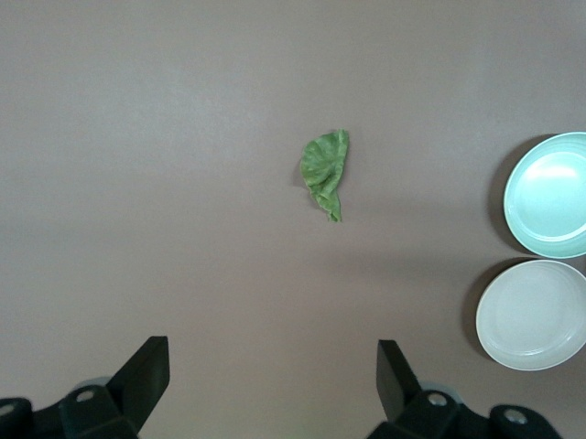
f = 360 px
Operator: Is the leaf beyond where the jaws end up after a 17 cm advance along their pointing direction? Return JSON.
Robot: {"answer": true}
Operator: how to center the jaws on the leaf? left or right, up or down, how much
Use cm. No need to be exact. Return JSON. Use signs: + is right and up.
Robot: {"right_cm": 5, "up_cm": 14}
